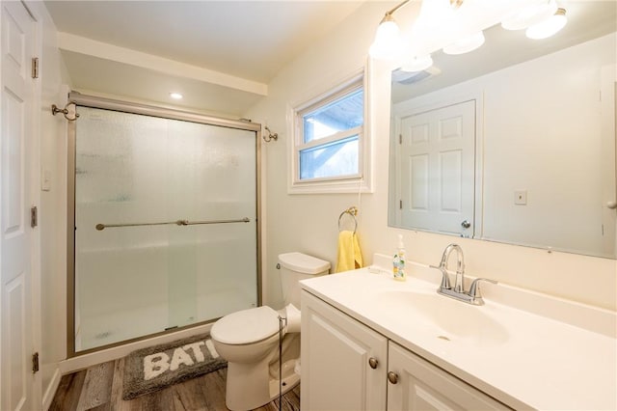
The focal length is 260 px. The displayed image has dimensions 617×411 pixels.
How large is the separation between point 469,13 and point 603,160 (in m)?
0.70

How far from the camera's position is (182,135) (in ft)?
7.17

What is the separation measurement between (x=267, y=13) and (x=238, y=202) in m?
1.50

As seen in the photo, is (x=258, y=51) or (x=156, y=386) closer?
(x=156, y=386)

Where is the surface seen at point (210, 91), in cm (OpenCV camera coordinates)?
(-88, -103, 234)

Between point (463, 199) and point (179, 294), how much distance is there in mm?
2236

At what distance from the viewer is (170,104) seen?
8.69ft

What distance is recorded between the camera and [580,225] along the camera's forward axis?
752 mm

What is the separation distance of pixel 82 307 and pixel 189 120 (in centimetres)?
160

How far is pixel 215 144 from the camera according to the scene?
92.0 inches

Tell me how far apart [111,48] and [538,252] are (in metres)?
2.63

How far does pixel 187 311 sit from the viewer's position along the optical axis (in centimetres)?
225

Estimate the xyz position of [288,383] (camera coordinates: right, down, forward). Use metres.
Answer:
(-0.12, 1.10, 1.60)

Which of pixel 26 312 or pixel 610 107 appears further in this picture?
pixel 26 312

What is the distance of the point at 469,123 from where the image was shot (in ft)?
3.29

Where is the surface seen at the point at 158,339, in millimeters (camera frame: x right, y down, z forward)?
(-1193, 1062, 2062)

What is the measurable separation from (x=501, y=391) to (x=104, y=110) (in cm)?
252

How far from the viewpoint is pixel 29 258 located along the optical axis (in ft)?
4.00

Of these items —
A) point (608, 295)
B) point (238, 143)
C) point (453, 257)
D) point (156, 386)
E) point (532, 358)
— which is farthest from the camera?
point (238, 143)

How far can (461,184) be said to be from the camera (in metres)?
1.02

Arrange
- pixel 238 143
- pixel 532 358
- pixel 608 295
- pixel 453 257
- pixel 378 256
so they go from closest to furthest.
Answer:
pixel 532 358
pixel 608 295
pixel 453 257
pixel 378 256
pixel 238 143

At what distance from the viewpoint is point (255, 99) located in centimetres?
255
